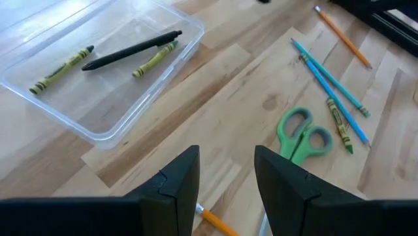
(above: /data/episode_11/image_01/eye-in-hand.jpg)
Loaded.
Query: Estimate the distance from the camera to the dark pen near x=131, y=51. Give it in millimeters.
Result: around 279 millimeters
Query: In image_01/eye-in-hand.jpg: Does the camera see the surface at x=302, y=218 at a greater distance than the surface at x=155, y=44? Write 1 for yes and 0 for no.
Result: 0
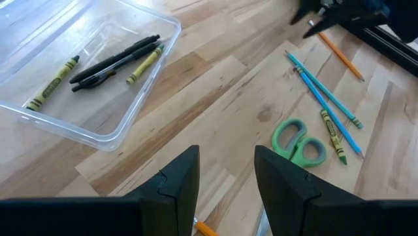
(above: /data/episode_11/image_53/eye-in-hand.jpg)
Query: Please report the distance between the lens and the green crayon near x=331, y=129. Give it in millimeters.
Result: around 327 millimeters
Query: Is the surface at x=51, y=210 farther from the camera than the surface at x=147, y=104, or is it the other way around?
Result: the surface at x=147, y=104
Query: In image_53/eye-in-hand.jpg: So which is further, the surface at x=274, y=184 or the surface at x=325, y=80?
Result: the surface at x=325, y=80
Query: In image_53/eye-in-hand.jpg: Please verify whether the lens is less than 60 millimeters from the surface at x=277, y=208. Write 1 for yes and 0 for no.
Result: 0
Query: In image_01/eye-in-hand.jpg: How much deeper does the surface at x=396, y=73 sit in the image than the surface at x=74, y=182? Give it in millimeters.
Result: around 235 millimeters
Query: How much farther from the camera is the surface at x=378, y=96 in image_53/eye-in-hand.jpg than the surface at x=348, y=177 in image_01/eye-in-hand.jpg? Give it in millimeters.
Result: 138 millimeters
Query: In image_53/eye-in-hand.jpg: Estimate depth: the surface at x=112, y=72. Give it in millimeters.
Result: around 273 millimeters
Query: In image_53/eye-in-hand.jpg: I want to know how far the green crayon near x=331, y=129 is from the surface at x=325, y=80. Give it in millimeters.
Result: around 114 millimeters
